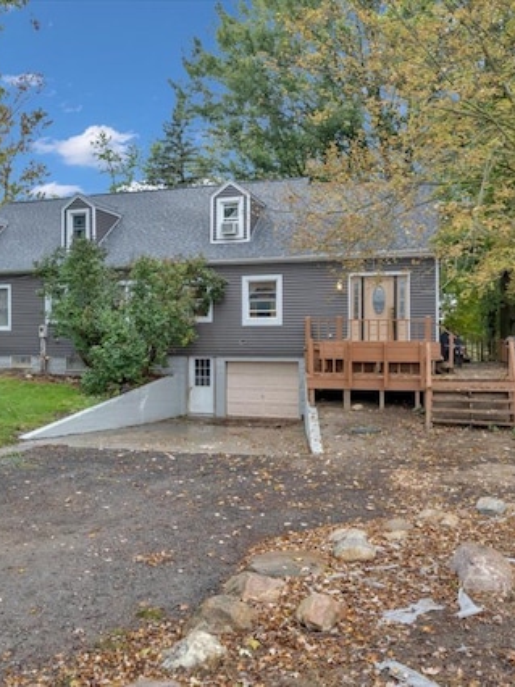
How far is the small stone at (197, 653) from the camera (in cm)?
322.1
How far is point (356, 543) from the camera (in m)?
4.664
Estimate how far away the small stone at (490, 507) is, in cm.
584.0
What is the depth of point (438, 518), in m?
5.461
